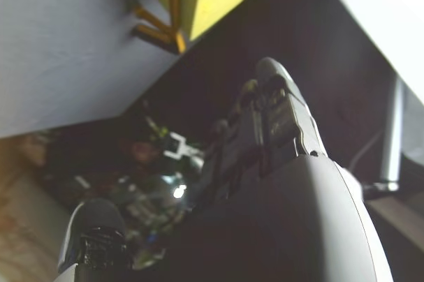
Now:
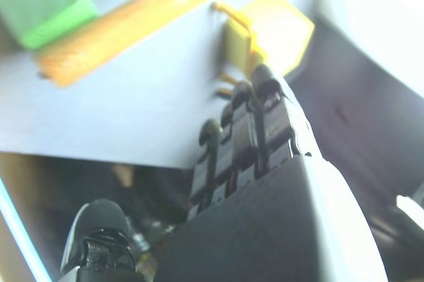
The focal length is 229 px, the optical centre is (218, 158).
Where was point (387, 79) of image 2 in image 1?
[342, 16]
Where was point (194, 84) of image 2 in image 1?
[93, 24]
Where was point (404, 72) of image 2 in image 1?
[364, 17]
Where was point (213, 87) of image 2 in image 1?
[129, 23]
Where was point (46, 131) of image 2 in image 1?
out of view
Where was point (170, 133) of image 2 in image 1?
[75, 89]
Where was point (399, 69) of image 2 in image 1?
[359, 12]
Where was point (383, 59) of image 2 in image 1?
out of view
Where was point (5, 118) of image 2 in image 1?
out of view
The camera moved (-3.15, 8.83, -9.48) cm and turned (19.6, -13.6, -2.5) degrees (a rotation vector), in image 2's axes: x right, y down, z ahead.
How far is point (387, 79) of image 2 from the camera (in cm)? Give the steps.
Match in image 1: (342, 16)
Lens distortion: small
With the camera's turn undone = (342, 16) rotated by (-19.6, 13.6, 2.5) degrees = (403, 101)
Disparity in y = 101 - 79 = 22 px
Pixels from centre = 101 - 158 = -57 px
Depth = (focal length · move down - pixels from centre · move ahead) / disparity = (229 · 8.83 - (-57) · (-9.48)) / 22 = (2022.07 - 540.36) / 22 = 1481.71 / 22 = 67.4 cm
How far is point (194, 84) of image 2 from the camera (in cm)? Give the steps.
Match in image 1: (93, 24)
Lens distortion: small
With the camera's turn undone = (93, 24) rotated by (-19.6, 13.6, 2.5) degrees = (170, 118)
Disparity in y = 118 - 84 = 34 px
Pixels from centre = 118 - 158 = -40 px
Depth = (focal length · move down - pixels from centre · move ahead) / disparity = (229 · 8.83 - (-40) · (-9.48)) / 34 = (2022.07 - 379.2) / 34 = 1642.87 / 34 = 48.3 cm
